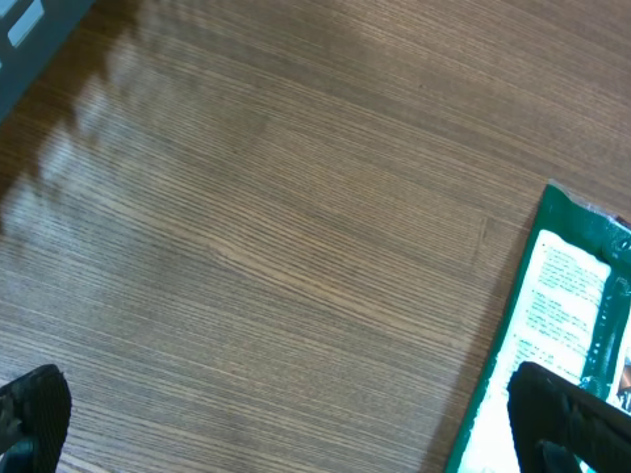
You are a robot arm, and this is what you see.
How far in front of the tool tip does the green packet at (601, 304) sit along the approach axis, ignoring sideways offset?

about 6.2 in

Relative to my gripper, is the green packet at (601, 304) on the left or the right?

right

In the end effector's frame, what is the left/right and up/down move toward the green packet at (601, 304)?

right: 7.9 in, down: 3.4 in

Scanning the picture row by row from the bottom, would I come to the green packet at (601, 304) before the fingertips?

no

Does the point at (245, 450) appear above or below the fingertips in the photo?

below

